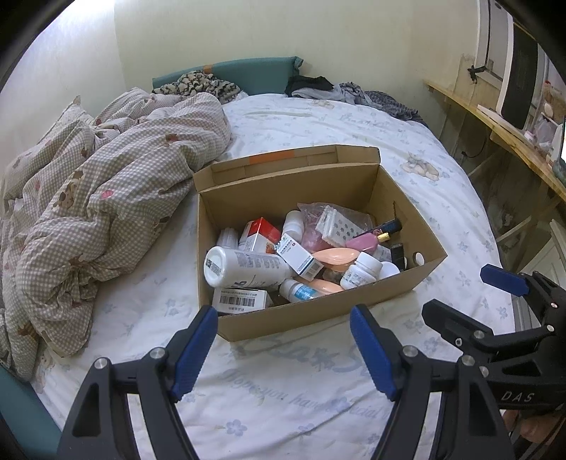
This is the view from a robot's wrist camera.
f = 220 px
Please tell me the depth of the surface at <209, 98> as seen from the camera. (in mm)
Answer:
~501 mm
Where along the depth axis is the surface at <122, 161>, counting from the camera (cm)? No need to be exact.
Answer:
~26 cm
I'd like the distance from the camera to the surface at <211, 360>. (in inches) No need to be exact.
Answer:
~9 in
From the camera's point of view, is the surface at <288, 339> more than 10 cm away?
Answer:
yep
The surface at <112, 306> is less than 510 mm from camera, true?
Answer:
yep
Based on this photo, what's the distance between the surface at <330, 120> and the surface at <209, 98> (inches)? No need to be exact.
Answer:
~16 in
